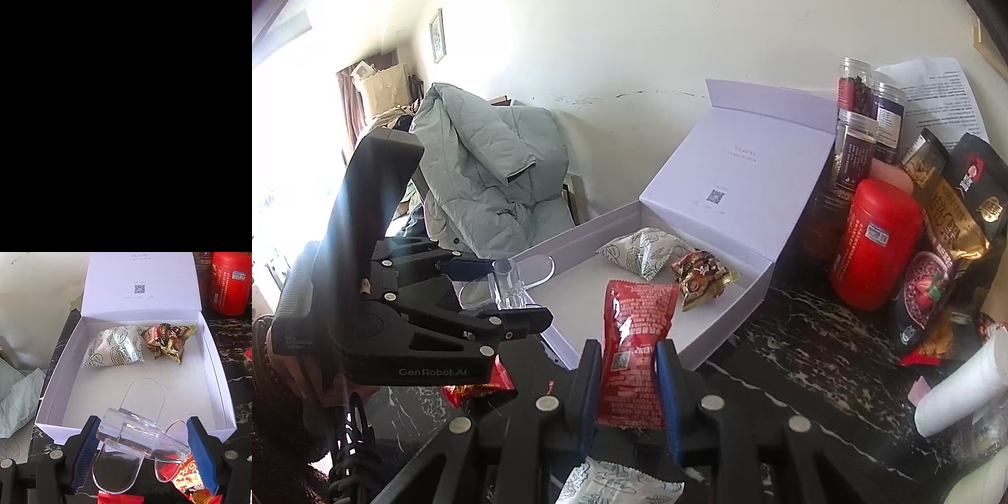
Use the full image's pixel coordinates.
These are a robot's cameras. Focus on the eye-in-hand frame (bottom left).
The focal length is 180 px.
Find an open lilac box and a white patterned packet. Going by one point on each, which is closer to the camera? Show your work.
Open lilac box: pixel (220, 388), depth ≈ 21.1 cm
White patterned packet: pixel (115, 350), depth ≈ 27.5 cm
Depths: 21.1 < 27.5
Closer: open lilac box
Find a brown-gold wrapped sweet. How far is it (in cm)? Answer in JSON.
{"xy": [168, 341], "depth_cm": 26.5}
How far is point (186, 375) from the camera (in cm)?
27.7
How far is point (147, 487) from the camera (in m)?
0.18
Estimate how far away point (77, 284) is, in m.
0.52
